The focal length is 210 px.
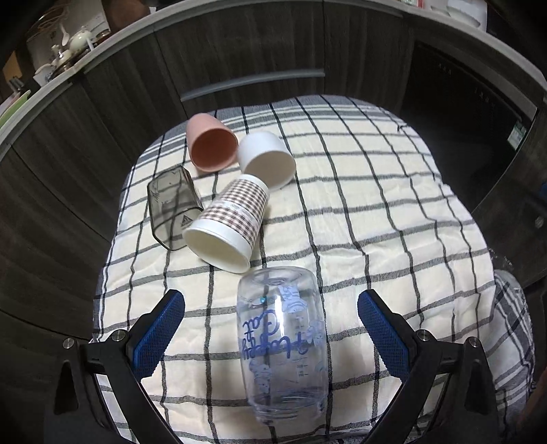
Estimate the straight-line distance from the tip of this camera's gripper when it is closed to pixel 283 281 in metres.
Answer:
0.021

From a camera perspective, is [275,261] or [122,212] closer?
[275,261]

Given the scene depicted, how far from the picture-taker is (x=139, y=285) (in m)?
0.229

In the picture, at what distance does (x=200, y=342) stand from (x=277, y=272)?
0.399 ft

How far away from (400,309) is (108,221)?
0.963 metres

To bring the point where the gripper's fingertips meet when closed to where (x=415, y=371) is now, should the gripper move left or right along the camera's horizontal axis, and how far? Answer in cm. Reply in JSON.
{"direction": "right", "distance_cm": 4.8}

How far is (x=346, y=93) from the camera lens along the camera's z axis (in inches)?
29.09

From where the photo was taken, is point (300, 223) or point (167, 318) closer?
point (167, 318)

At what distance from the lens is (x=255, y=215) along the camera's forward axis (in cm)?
21.1

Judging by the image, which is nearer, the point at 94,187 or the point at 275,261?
the point at 275,261

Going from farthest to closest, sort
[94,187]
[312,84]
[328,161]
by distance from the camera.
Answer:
[312,84] > [94,187] > [328,161]

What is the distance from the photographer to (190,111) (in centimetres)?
72.9

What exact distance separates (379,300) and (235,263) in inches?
5.94

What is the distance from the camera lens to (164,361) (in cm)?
17.9

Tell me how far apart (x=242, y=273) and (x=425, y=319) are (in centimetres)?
21.4

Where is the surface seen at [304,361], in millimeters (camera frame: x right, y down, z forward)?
(22, 86, 120)

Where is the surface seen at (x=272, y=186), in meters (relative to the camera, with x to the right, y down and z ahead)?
(0.002, -0.060, 0.273)

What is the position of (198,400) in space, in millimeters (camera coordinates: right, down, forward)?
(-76, 176, 156)

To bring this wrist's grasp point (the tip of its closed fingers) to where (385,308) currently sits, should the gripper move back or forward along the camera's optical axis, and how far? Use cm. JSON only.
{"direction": "back", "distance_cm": 4.6}

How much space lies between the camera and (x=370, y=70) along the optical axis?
62.8 centimetres

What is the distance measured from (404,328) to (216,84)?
0.891 m

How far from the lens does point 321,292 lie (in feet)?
0.676

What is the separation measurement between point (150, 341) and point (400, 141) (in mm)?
433

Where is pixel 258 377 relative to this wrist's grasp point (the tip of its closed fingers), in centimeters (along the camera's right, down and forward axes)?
(-0.8, 6.5, -1.2)

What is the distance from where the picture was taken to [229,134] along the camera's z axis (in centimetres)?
27.7

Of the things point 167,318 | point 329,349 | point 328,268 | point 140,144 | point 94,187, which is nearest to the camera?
point 167,318

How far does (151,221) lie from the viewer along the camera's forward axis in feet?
0.701
